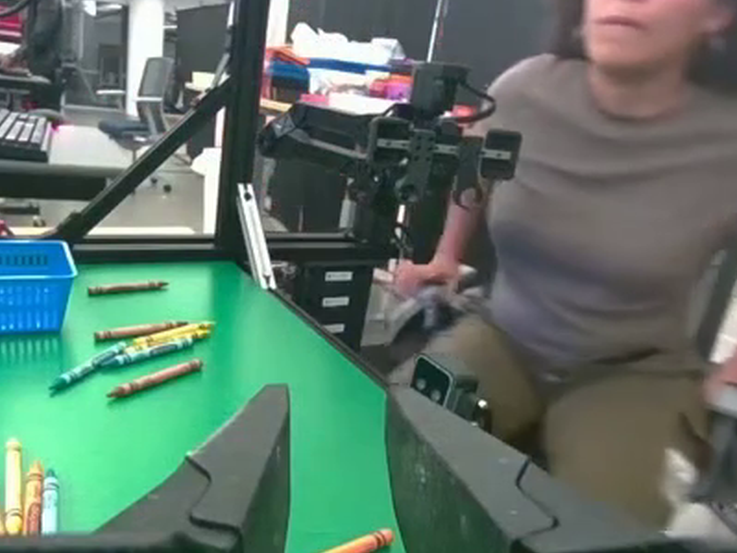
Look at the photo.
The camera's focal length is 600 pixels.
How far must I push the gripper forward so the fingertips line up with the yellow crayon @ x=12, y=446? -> 21.7 cm.
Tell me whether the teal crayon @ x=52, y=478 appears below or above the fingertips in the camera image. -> Below.
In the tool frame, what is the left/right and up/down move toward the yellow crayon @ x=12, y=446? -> Left 17.9 cm; down 14.9 cm.
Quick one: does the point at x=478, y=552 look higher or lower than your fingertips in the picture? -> Lower.
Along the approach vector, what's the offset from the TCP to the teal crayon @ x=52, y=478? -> 19.4 cm.
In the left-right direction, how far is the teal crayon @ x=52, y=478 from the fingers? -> Left 14.6 cm.
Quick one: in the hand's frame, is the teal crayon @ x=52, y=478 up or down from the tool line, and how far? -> Down 15.6 cm.
